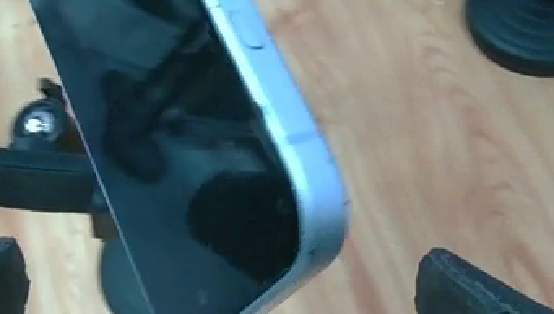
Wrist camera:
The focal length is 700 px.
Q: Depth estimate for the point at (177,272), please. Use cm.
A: 13 cm.
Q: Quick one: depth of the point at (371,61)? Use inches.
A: 20 in.
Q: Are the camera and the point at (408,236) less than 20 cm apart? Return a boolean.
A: False
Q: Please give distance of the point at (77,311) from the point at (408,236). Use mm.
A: 230 mm.
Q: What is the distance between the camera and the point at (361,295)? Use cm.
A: 44 cm.
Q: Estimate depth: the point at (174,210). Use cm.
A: 12 cm.
